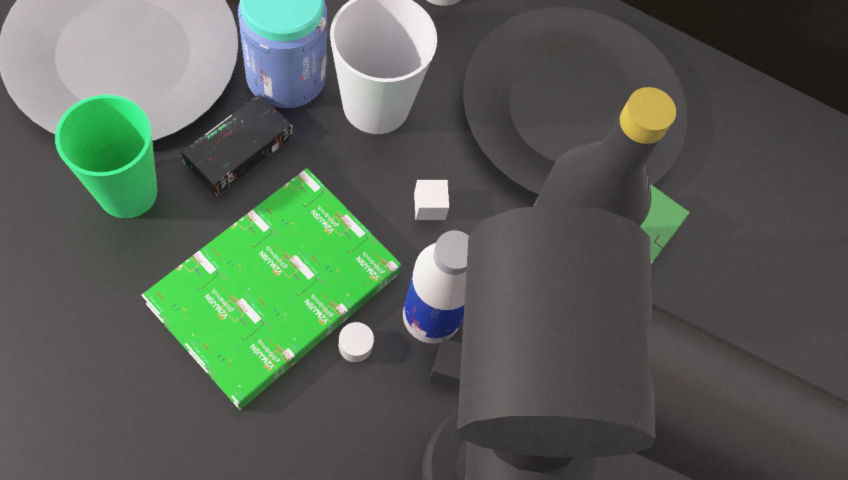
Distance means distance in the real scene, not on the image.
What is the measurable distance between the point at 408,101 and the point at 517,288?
0.467m

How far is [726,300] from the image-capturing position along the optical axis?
0.858 m

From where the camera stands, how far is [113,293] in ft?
2.628

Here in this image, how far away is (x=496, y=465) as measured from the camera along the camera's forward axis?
1.894 feet

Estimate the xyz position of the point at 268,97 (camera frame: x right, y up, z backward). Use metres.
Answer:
(-0.144, 0.132, -0.869)

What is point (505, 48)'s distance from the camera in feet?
3.036

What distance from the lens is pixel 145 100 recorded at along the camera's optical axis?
0.871 m

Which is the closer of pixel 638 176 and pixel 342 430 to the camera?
pixel 638 176

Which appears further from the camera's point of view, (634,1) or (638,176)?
(634,1)

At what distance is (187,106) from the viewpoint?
862mm

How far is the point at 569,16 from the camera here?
945 mm

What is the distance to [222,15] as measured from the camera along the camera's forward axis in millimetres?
901

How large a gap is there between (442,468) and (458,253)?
0.178 m

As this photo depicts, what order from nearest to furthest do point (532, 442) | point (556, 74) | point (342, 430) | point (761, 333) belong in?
1. point (532, 442)
2. point (342, 430)
3. point (761, 333)
4. point (556, 74)

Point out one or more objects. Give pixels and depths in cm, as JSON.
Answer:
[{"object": "cup", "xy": [383, 54], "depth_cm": 87.9}, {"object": "block", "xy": [448, 364], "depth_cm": 77.6}]

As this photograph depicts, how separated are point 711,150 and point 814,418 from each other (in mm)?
533

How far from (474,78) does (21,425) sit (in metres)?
0.502

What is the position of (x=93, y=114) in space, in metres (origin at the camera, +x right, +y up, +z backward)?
(-0.270, 0.102, -0.768)
